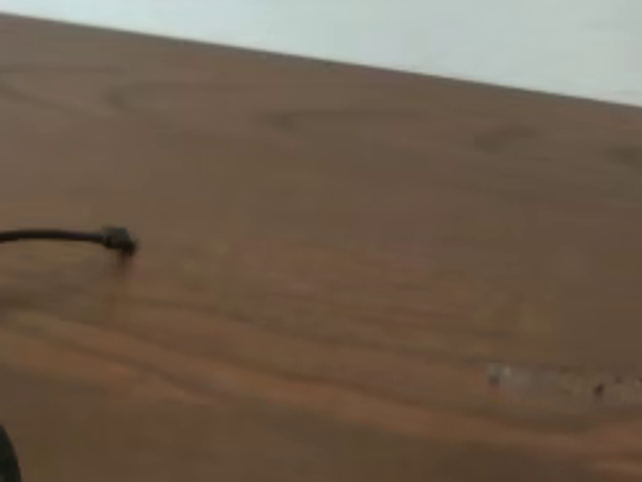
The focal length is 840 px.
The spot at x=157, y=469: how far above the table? Its height is 0.0 cm.
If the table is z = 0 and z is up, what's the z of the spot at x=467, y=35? Its height is 3.0 cm.
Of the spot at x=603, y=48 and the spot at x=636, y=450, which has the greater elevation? It's the spot at x=603, y=48.
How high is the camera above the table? It's 24.5 cm up.
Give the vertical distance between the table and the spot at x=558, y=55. It's 2.5 cm up.
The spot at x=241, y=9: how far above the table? Its height is 2.6 cm.
